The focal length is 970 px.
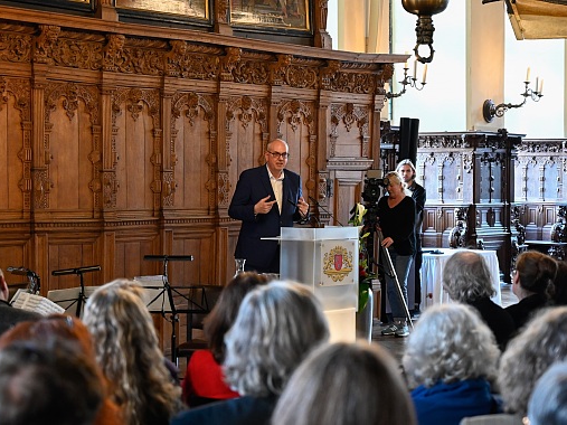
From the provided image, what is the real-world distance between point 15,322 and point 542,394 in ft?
10.2

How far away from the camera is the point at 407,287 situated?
10.8 meters

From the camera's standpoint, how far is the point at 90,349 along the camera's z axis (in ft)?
8.73

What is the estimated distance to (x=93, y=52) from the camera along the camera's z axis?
26.8ft

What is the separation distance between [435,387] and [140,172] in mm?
5868

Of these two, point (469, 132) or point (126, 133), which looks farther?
point (469, 132)

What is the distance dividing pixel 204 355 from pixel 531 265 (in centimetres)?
217

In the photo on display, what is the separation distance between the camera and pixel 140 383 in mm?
3014

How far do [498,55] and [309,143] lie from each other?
658cm

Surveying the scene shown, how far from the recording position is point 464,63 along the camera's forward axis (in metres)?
15.6

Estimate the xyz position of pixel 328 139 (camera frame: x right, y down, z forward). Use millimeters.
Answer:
(457, -748, 9937)

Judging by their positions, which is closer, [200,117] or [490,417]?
[490,417]

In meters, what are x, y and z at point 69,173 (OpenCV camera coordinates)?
(-1.78, -0.32, 8.09)

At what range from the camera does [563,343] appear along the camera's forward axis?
2.58m

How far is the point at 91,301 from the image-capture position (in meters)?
3.15

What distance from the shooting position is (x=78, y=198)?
320 inches

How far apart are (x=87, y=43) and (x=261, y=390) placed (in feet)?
19.9

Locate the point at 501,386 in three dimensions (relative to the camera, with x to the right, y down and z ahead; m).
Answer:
(0.60, 0.48, 2.67)

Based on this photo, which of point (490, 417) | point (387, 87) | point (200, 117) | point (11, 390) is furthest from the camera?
point (387, 87)

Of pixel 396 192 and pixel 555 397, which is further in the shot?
pixel 396 192

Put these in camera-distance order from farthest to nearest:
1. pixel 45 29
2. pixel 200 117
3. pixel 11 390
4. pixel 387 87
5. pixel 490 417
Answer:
pixel 387 87, pixel 200 117, pixel 45 29, pixel 490 417, pixel 11 390

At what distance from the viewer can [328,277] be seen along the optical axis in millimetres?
6634

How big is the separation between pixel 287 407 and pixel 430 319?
146cm
